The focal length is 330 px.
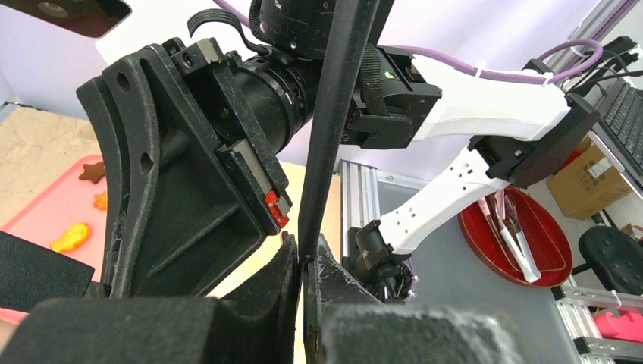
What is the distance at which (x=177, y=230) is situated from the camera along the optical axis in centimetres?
15.6

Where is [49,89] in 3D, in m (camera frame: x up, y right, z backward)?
(0.202, -0.582, -0.677)

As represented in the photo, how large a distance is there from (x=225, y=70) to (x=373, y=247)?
0.424m

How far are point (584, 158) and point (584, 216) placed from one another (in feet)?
1.331

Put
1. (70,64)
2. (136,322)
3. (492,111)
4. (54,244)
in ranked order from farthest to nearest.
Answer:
(70,64)
(54,244)
(492,111)
(136,322)

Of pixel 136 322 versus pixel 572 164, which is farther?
pixel 572 164

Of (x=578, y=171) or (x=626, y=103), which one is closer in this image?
(x=626, y=103)

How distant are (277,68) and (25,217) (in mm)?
589

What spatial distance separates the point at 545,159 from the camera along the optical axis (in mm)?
369

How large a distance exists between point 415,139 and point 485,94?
0.090 meters

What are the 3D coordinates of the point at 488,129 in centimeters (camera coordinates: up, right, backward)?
(5.6, 16.2, -32.4)

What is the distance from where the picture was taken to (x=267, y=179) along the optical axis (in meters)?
0.174

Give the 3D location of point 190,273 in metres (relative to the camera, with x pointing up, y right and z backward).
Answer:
(-0.044, -0.067, -0.161)

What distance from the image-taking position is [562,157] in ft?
1.221

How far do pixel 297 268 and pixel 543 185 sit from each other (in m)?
2.910

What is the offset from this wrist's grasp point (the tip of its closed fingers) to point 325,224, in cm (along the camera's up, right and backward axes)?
(-6.0, 0.6, -55.1)

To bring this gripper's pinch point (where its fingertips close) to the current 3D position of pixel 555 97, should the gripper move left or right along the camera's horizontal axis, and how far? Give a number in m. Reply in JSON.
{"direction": "right", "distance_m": 0.246}

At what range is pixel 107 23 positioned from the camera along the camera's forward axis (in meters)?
0.155

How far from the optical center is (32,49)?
0.617 metres

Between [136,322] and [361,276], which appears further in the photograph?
[361,276]

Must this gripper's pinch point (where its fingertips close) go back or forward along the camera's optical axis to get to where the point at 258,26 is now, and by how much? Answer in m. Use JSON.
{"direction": "forward", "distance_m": 0.042}

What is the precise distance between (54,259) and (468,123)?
1.016 feet

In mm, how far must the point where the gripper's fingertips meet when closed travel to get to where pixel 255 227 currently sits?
35

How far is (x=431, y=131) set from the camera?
28.3cm

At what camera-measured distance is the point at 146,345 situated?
0.099ft

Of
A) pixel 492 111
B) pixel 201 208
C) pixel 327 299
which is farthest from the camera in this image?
pixel 492 111

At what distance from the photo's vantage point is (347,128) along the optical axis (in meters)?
0.228
